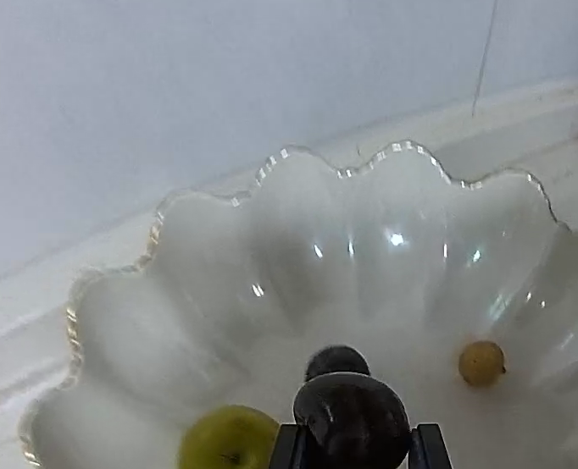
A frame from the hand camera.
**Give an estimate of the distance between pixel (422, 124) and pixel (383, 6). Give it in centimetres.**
Roughly 9 centimetres.

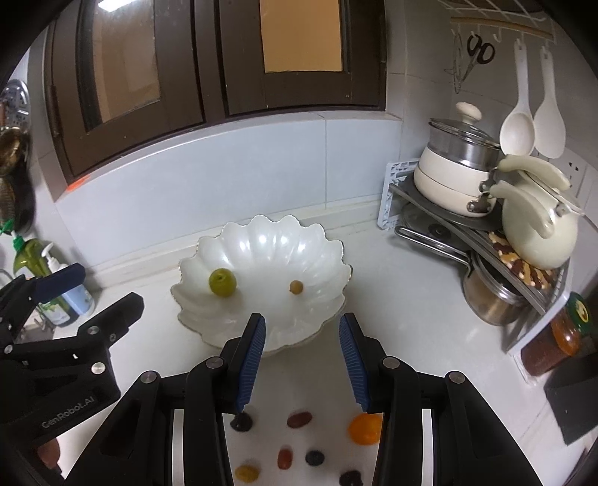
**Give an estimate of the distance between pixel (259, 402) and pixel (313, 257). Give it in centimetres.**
Roughly 26 centimetres.

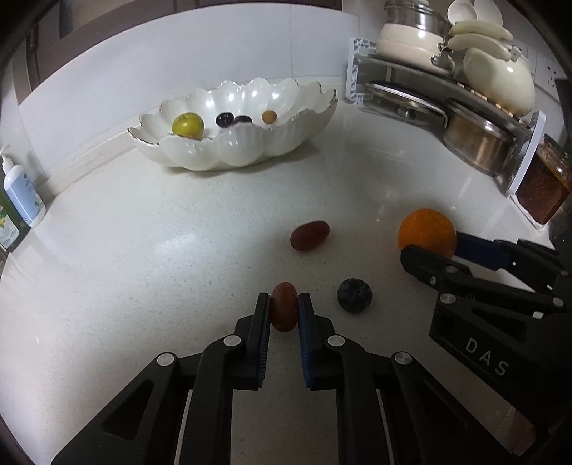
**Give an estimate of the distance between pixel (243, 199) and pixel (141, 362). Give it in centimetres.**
Roughly 17 centimetres.

